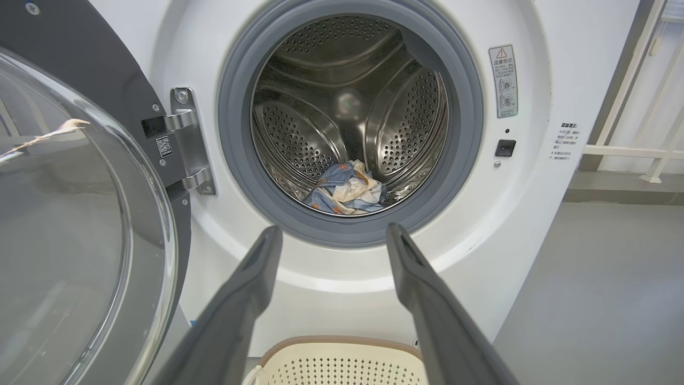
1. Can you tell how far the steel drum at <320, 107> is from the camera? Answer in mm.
Close to 612 mm.
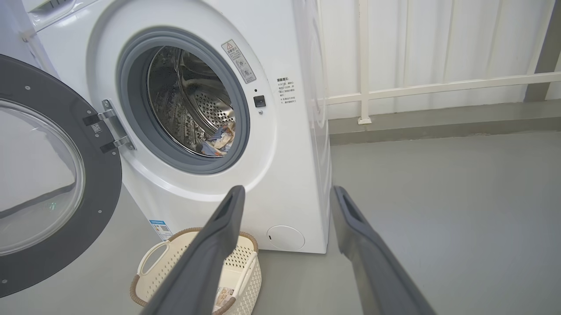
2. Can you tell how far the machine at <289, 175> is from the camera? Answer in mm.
Close to 466 mm.
